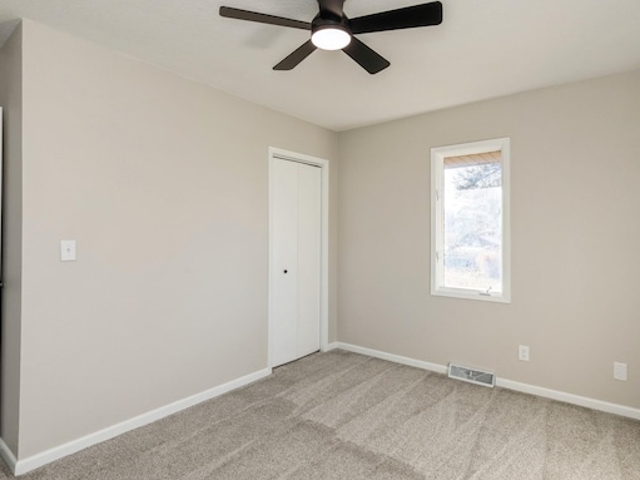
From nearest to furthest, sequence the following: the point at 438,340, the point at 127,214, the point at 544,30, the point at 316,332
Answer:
the point at 544,30
the point at 127,214
the point at 438,340
the point at 316,332

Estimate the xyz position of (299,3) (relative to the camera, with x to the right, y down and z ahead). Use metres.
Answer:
(-0.10, -1.22, 1.98)

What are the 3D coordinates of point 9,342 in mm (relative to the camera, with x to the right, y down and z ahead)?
(-1814, 601, 2303)

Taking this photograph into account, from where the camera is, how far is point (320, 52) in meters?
2.49

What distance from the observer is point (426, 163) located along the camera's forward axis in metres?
3.69

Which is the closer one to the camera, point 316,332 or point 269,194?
point 269,194

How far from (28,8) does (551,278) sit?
3.83 metres

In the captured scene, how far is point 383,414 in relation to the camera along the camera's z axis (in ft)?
9.11

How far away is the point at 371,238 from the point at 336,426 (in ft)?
6.67

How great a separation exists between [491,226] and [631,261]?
1020 millimetres

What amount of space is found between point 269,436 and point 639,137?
325cm

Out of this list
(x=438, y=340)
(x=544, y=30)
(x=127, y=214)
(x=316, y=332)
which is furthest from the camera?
(x=316, y=332)

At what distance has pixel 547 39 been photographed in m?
2.25

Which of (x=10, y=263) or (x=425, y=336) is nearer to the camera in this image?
(x=10, y=263)

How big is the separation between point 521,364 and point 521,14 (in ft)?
8.47

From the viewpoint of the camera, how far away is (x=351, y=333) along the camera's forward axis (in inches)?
169

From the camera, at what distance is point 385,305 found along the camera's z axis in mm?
4009

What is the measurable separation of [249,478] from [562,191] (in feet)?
9.65

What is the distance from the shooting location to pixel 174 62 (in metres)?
2.68

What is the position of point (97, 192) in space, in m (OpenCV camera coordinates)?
(-1.40, -0.30, 2.46)

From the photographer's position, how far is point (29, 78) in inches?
86.4

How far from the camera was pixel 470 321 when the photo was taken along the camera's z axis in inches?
134

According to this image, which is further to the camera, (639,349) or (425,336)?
(425,336)
